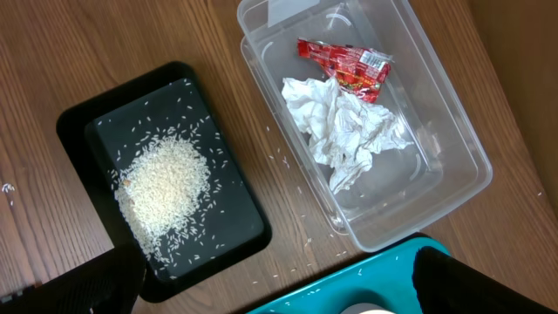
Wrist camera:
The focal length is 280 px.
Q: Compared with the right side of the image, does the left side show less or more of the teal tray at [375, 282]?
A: less
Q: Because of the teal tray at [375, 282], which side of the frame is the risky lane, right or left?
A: right
